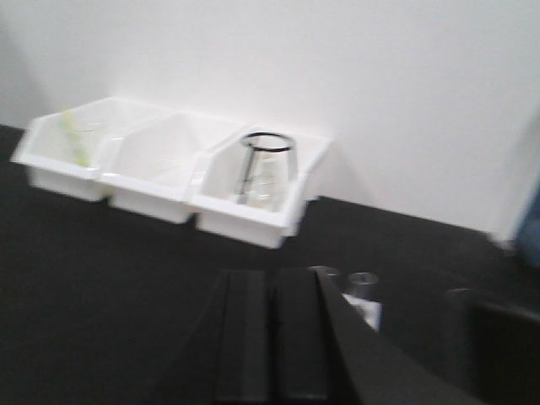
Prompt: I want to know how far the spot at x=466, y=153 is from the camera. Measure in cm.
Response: 69.2 cm

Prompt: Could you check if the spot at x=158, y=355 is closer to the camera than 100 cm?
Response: yes

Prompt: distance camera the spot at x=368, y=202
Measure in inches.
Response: 30.6 in

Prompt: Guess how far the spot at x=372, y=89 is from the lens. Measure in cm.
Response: 70.0 cm

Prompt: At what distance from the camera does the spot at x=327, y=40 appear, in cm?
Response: 69.4 cm

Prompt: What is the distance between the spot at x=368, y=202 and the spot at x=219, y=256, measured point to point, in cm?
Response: 32.1 cm

